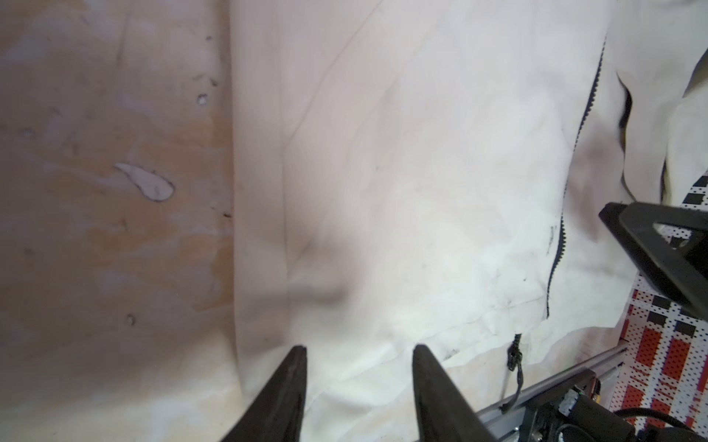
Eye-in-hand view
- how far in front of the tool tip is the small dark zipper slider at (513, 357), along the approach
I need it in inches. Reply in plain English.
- In the gripper's forward direction, the gap from the tips to the small dark zipper slider at (513, 357) measures 3.5 in.
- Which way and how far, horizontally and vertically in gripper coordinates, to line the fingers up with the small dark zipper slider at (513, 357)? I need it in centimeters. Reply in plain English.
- To line the gripper up with the small dark zipper slider at (513, 357) in its own frame, it should move 14.5 cm right and 12.5 cm down.
